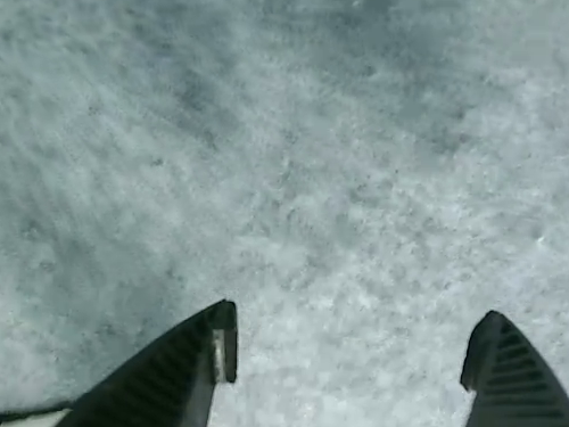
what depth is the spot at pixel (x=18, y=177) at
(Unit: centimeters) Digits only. 15.6
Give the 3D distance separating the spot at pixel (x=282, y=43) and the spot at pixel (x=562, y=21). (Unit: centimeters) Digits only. 7.2
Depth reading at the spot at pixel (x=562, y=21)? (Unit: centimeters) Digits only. 13.4
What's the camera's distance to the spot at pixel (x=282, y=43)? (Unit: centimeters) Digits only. 13.8
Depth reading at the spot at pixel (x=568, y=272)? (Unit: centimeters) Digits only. 16.6
